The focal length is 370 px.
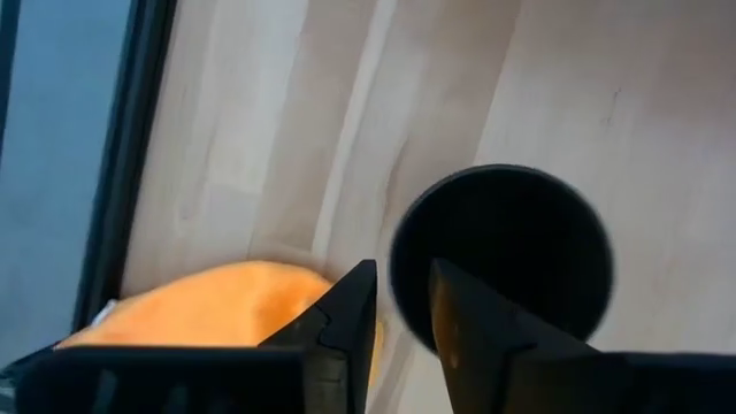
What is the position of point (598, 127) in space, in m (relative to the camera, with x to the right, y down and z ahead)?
(0.150, -0.056, 0.244)

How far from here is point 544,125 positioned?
24.9cm

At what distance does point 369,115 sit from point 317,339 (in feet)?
0.74

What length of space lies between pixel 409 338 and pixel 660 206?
19.0cm

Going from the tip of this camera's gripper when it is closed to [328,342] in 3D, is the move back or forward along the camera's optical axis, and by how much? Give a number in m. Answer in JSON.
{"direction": "back", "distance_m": 0.051}

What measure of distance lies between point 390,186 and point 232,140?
0.13m

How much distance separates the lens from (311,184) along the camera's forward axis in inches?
10.92

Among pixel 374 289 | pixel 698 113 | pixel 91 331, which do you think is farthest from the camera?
pixel 91 331

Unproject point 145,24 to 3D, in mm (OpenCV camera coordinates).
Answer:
(-168, -139, 273)

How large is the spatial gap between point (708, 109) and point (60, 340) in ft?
1.66

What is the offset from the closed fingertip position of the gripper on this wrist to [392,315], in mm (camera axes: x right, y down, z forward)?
(6, 58, 165)

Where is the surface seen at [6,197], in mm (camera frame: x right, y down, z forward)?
(-312, -12, 316)

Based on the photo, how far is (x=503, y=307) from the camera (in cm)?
7.2

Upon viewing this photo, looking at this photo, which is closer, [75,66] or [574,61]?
[574,61]

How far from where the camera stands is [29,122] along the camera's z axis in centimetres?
30.8

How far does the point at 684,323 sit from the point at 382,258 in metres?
0.21

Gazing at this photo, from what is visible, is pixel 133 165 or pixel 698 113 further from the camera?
pixel 133 165

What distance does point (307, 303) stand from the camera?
263 millimetres

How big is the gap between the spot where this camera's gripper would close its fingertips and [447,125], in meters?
0.17

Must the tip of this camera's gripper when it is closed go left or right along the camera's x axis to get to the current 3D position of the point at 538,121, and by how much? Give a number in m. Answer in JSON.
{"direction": "right", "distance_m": 0.103}

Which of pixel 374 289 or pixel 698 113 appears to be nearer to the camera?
pixel 374 289

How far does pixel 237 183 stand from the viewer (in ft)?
0.94

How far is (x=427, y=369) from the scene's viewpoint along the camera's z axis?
27.3 cm

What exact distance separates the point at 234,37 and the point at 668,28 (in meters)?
0.29

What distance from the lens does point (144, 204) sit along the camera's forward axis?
11.75 inches

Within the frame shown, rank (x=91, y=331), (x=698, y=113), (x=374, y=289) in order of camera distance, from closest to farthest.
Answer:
(x=374, y=289), (x=698, y=113), (x=91, y=331)

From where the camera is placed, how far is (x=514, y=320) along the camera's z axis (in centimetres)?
6.7
